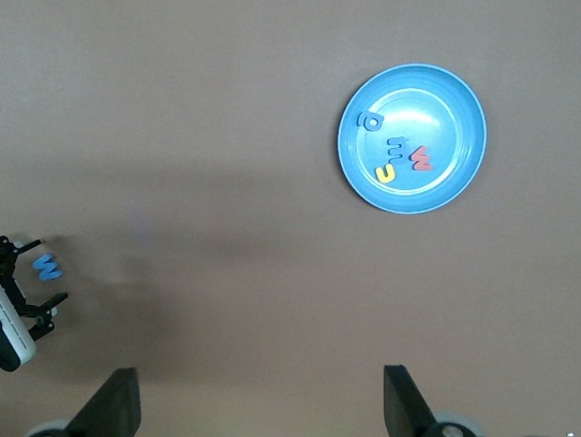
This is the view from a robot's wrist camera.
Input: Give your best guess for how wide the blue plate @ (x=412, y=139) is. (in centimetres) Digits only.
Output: 19.4
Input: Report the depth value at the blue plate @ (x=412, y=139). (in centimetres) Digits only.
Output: 56.6
